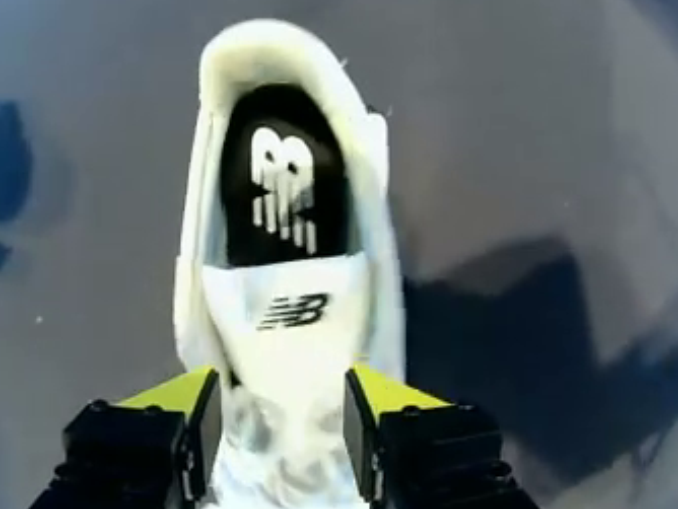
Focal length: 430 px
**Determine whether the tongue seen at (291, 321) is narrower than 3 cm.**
No.

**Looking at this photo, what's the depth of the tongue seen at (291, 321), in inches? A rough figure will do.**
5 in.

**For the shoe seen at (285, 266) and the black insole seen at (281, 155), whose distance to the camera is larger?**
The black insole.

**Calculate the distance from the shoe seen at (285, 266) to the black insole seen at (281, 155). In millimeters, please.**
81 mm.

